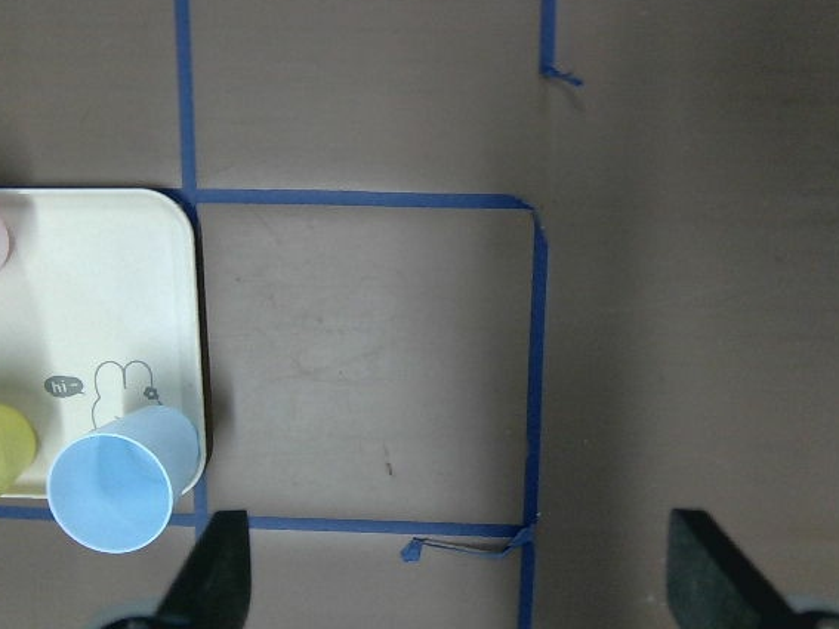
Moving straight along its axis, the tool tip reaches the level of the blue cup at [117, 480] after 0.298 meters.
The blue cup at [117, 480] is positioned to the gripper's left.
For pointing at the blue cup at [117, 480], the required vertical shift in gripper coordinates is down.
